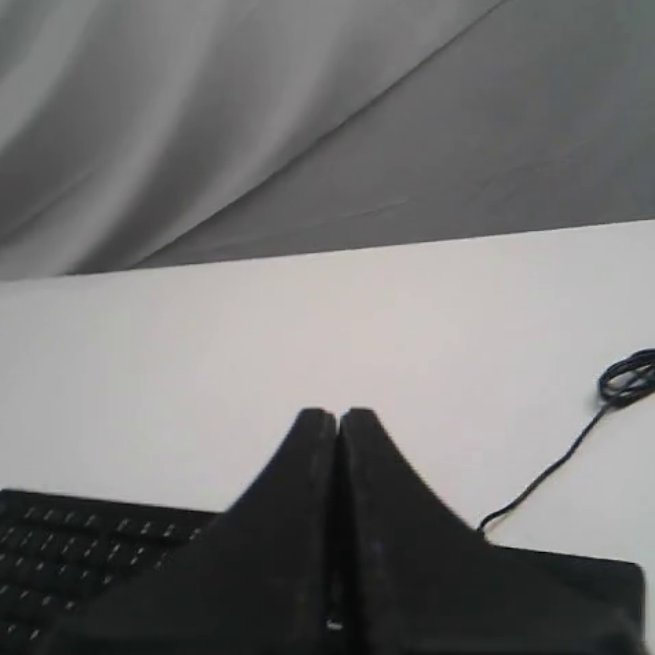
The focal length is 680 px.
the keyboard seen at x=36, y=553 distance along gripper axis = 24.5 cm
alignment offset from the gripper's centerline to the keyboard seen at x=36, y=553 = left 17.9 cm / down 22.1 cm
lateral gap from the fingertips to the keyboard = left 17.9 cm
